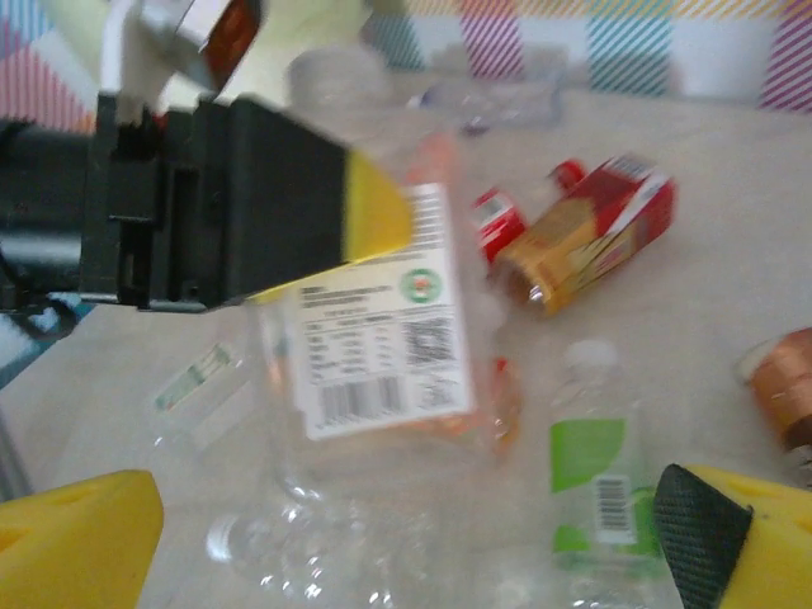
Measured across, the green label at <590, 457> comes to 0.035 m.
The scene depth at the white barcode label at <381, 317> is 0.177 m.
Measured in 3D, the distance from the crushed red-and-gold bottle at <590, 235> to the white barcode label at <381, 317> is 0.248 m.
